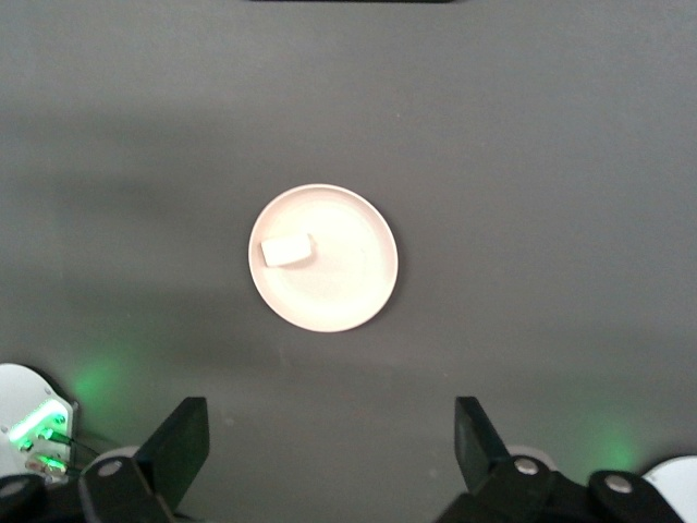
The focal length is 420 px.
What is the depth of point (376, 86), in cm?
51.0
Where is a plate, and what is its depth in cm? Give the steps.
Position in the image: (339, 272)
Edge pixels: (248, 258), (398, 258)
Size in the image = 398 - 248 = 150 px
Physical size: about 19.5 cm
Depth = focal length * physical size / size in the image = 420 * 19.5 / 150 = 54.6 cm
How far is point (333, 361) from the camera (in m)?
0.615
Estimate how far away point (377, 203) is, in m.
0.547
